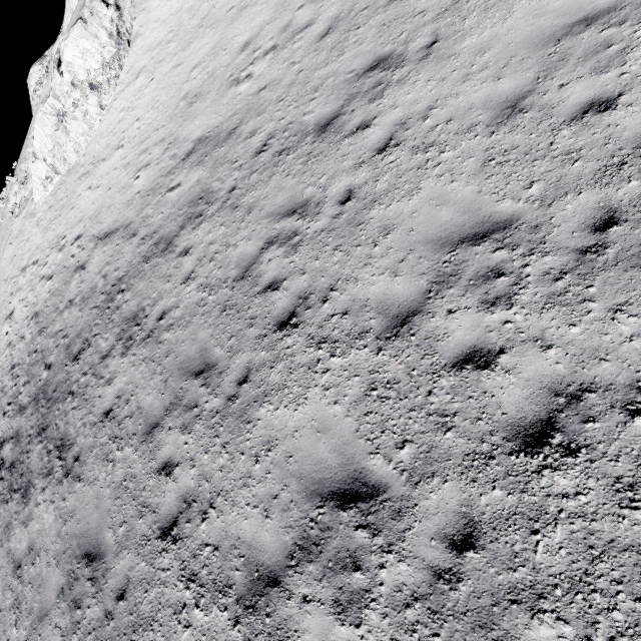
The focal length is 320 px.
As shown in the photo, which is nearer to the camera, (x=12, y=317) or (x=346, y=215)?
(x=346, y=215)

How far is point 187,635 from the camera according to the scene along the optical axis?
14.9 ft

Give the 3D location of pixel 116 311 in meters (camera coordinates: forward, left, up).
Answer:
(10.41, 6.62, 0.28)

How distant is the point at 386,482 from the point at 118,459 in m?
6.33

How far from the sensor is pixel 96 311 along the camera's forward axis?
11391mm

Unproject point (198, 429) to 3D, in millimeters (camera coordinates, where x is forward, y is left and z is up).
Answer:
(6137, 2330, -2081)

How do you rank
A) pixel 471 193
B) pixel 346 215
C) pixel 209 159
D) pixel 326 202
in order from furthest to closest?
pixel 209 159, pixel 326 202, pixel 346 215, pixel 471 193

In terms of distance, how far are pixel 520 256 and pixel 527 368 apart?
1554 millimetres

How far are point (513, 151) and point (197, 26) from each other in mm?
16646

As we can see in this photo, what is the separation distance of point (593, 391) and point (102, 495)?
9.00 metres

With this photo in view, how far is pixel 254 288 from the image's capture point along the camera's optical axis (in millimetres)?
7012

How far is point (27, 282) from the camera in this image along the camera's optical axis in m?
19.1

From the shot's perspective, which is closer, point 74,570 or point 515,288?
point 515,288

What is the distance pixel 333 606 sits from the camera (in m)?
3.76

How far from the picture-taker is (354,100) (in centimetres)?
773

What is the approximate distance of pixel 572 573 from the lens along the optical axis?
292cm

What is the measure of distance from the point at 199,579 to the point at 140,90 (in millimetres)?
20694

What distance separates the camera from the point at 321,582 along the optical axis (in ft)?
12.9

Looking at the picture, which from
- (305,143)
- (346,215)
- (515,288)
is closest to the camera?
(515,288)

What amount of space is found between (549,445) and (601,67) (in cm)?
564

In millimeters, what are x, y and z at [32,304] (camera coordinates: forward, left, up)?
(17188, 15442, 833)

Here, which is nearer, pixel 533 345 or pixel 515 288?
pixel 533 345

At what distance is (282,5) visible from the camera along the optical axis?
1129 centimetres
